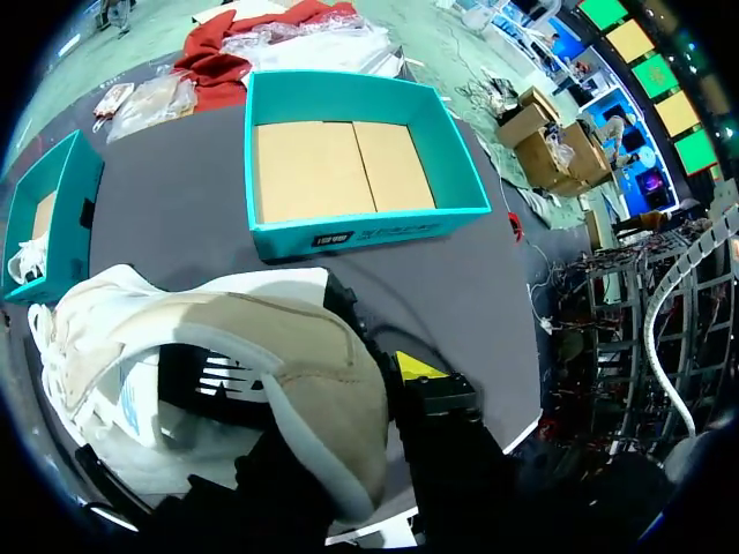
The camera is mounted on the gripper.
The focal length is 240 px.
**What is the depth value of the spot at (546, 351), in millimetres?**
1700 mm.

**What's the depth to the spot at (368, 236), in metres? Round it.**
0.37 m.

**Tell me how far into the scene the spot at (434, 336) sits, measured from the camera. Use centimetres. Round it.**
45 cm.

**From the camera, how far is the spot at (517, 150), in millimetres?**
2081 mm.

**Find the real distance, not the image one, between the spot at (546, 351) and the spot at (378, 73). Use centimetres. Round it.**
286 cm.

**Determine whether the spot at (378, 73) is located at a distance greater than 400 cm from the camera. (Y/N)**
N.

